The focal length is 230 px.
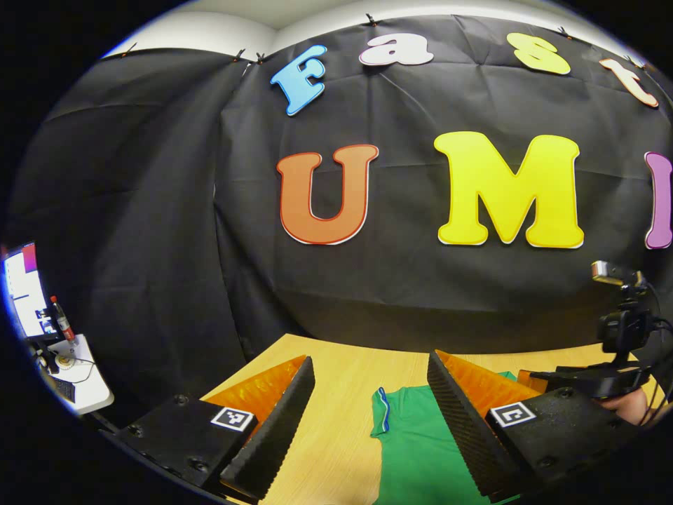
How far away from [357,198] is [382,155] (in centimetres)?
12.3

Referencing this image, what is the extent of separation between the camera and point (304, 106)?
475 millimetres

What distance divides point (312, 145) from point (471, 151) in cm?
36.5

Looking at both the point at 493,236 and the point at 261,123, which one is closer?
the point at 493,236

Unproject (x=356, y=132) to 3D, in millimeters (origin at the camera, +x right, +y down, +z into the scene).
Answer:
(38, -313, 449)

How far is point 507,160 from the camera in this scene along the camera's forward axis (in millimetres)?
321

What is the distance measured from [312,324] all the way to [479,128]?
0.67 m

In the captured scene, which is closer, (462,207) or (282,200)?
(462,207)

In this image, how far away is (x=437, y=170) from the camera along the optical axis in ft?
1.29

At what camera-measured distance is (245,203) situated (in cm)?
57.0

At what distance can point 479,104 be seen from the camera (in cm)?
32.0

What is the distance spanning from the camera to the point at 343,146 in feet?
1.52

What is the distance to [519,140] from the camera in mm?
296

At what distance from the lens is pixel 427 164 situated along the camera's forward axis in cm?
39.9

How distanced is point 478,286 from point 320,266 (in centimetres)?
35.4

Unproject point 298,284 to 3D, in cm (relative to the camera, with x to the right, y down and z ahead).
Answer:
(-9.7, 9.0, 55.0)
